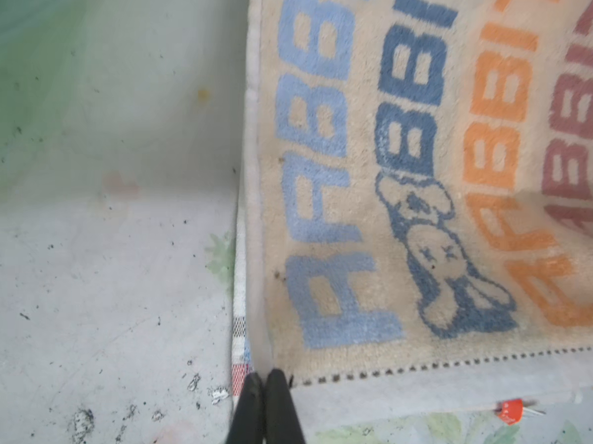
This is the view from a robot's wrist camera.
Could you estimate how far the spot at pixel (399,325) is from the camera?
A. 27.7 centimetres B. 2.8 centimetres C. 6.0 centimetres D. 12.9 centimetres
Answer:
D
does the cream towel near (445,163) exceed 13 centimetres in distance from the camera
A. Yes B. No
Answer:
A
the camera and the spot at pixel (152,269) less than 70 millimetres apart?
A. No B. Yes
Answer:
A
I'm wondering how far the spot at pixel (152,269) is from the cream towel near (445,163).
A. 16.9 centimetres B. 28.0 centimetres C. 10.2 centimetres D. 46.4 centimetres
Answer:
A
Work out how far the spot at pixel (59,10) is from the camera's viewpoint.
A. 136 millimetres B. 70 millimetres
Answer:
A
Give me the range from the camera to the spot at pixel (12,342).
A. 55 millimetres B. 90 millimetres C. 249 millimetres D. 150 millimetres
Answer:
D
